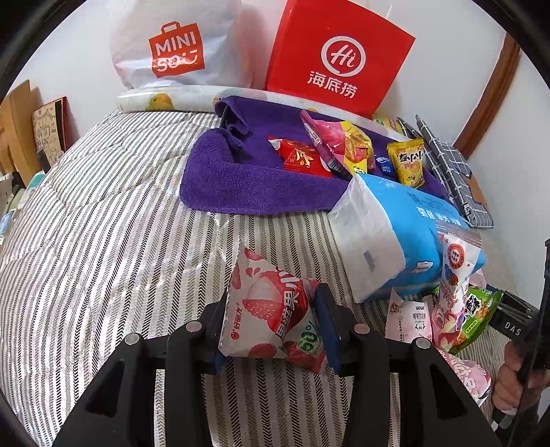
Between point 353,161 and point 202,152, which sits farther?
point 353,161

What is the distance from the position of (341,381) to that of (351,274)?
7.8 cm

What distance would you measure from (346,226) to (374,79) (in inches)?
13.56

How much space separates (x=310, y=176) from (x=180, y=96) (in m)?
0.260

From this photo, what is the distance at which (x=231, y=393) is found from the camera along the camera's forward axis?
0.277 feet

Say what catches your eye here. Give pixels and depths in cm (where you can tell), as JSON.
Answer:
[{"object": "pink-and-white triangular fruit snack packet", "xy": [264, 292], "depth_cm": 9.4}, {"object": "striped bed cover", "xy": [103, 240], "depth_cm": 11.6}, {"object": "red paper bag", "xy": [337, 58], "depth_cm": 26.9}, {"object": "purple towel", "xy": [247, 185], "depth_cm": 15.0}, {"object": "white shopping bag", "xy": [175, 48]}]

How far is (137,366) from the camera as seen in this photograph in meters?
0.046

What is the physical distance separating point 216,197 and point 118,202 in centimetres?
9.1

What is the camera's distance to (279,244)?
0.158 meters

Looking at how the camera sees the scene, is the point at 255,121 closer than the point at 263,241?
No

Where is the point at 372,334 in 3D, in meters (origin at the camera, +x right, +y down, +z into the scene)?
(0.035, 0.038, 0.068)

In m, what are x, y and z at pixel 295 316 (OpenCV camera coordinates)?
(0.007, 0.039, 0.094)

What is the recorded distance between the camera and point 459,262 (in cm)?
8.5

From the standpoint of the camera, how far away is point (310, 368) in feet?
0.336

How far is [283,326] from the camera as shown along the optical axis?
8.8cm

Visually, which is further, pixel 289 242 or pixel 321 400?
pixel 289 242

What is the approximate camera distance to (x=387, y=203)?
0.419ft

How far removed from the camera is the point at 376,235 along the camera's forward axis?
127 millimetres
